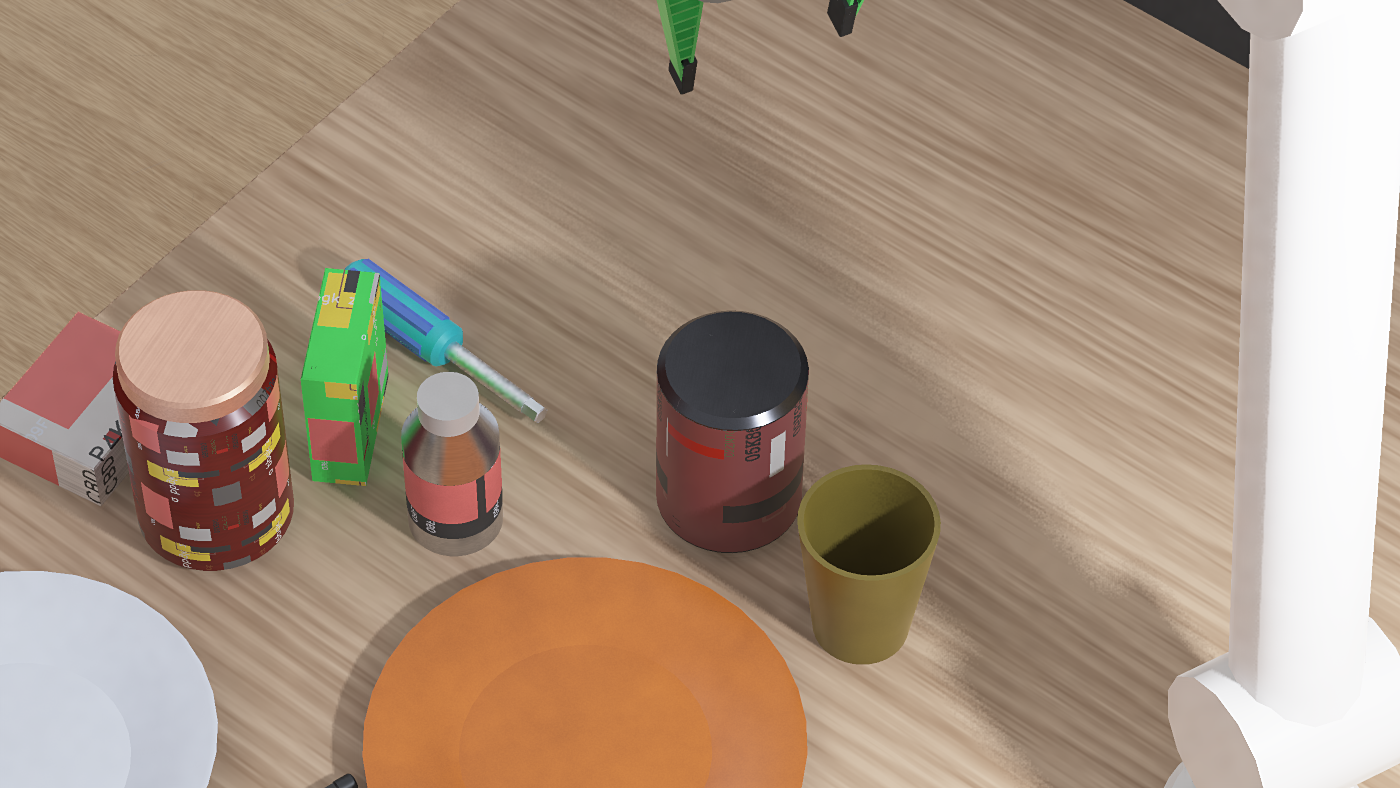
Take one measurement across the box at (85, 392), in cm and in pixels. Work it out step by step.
Actual size ≈ 8.7 cm
Edge pixels: (44, 478), (116, 329)
Size in the image = √((116 - 44)² + (478 - 329)²) = 165 px
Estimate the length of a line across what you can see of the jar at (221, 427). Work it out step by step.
Actual size ≈ 7.8 cm
Edge pixels: (124, 443), (283, 417)
Size in the image = √((283 - 124)² + (443 - 417)²) = 161 px
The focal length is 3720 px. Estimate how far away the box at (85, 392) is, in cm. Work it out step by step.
Depth = focal length · actual size / size in the image = 3720 · 8.7 / 165 = 196.1 cm
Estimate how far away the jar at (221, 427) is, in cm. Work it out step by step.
Depth = focal length · actual size / size in the image = 3720 · 7.8 / 161 = 180.2 cm
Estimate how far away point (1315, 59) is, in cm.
137.5
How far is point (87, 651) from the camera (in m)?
1.818
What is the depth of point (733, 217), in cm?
200.6
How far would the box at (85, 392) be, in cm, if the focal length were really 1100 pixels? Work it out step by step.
Depth = focal length · actual size / size in the image = 1100 · 8.7 / 165 = 58.0 cm
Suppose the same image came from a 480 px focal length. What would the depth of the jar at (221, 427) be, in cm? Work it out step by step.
Depth = focal length · actual size / size in the image = 480 · 7.8 / 161 = 23.3 cm
